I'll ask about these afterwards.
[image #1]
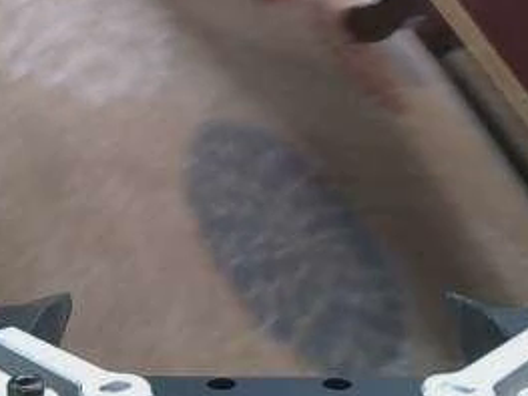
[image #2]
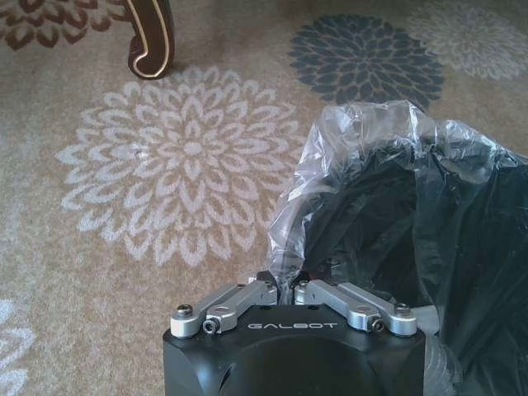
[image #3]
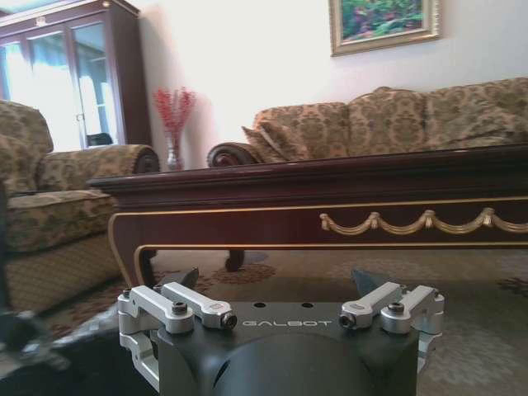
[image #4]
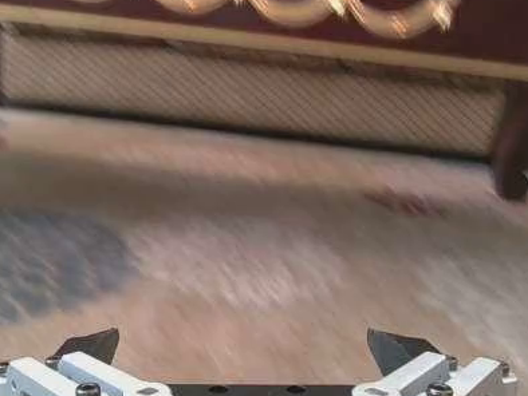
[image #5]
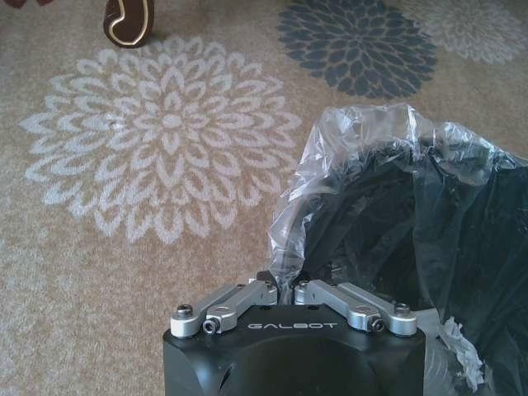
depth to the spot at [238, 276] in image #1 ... 80.9 cm
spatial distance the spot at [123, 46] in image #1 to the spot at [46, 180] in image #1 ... 27.5 cm
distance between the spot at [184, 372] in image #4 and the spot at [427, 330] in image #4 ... 31.5 cm
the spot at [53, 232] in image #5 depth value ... 44.0 cm
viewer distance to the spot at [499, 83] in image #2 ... 77.3 cm
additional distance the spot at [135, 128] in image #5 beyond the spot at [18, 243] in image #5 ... 11.1 cm
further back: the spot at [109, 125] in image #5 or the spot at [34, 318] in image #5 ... the spot at [109, 125] in image #5
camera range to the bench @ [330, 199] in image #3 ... 72.5 cm
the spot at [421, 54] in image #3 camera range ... 243.2 cm
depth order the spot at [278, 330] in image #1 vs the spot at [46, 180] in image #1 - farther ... the spot at [278, 330] in image #1
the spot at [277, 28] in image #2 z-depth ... 79.2 cm
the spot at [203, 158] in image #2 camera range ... 58.5 cm
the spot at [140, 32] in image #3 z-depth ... 307.6 cm
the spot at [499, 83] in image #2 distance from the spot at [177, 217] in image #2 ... 80.8 cm
